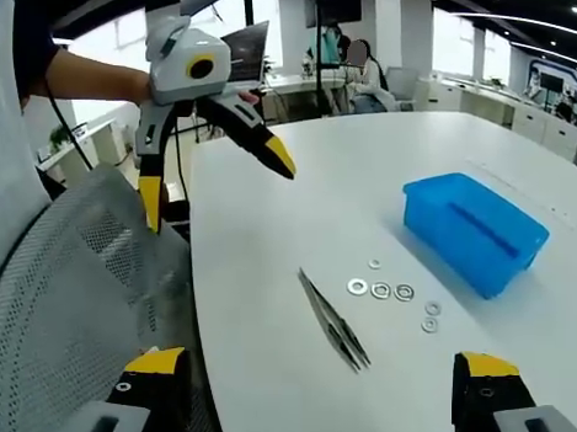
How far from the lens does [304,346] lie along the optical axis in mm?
195

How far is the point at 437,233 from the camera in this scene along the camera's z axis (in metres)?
0.256

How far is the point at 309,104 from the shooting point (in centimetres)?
249.3

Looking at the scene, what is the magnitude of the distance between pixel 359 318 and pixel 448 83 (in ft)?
11.991

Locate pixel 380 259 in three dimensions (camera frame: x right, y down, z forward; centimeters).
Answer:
(10.0, 4.6, 26.9)

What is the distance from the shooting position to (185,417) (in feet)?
0.225

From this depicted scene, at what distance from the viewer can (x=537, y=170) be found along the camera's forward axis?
0.442m

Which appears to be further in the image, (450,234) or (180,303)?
(180,303)

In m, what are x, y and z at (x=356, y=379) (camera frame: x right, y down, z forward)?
(0.048, 0.123, 0.163)

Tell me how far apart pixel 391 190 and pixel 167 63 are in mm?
355

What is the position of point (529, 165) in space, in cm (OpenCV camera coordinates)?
(63.8, -16.0, 46.9)

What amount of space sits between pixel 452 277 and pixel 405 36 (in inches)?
176.81

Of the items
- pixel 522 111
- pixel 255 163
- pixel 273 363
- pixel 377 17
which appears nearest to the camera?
pixel 273 363

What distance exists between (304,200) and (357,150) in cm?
23.3

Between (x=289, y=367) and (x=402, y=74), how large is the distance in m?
2.737

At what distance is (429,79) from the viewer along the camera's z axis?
302.5 centimetres

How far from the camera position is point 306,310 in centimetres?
22.5

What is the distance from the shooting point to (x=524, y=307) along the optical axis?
0.175 meters

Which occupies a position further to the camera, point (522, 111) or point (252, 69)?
point (522, 111)

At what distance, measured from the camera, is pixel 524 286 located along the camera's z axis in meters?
0.195

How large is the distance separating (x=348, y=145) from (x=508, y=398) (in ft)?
1.892

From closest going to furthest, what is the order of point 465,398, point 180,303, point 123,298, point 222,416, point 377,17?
point 465,398 < point 222,416 < point 123,298 < point 180,303 < point 377,17

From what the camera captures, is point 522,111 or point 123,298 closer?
point 123,298
